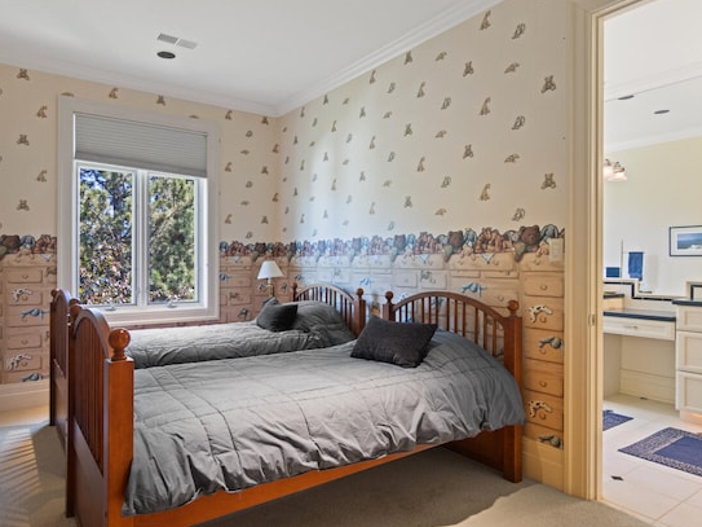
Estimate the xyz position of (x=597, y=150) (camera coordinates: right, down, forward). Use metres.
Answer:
(1.24, -0.57, 2.48)

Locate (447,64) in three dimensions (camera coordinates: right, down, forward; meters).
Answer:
(0.64, -1.31, 3.21)

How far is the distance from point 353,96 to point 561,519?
3236 mm

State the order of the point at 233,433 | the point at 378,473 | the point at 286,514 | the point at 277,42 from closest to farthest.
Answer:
the point at 233,433
the point at 286,514
the point at 378,473
the point at 277,42

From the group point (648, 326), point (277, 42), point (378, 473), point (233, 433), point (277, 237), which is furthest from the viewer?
point (277, 237)

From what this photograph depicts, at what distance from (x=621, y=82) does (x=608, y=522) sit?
3.25 m

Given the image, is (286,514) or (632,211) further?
(632,211)

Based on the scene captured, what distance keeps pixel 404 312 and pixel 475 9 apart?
2.00 metres

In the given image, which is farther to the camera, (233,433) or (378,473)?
(378,473)

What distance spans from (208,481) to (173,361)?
1593 millimetres

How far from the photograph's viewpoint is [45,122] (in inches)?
150

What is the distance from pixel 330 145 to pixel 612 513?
3273 millimetres

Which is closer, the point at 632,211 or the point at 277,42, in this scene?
the point at 277,42

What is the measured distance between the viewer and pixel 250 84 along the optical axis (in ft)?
14.1

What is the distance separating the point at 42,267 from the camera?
3770 millimetres

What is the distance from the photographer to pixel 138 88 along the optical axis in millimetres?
4172

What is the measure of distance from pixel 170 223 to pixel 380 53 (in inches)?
95.8

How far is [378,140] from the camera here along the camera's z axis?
3.75 m

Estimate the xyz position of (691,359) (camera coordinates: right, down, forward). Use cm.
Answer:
(256, 72, 377)

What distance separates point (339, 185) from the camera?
4.17 meters

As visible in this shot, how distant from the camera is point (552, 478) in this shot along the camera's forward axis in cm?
262

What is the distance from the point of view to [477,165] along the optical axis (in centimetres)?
302

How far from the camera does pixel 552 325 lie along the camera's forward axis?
8.59 ft
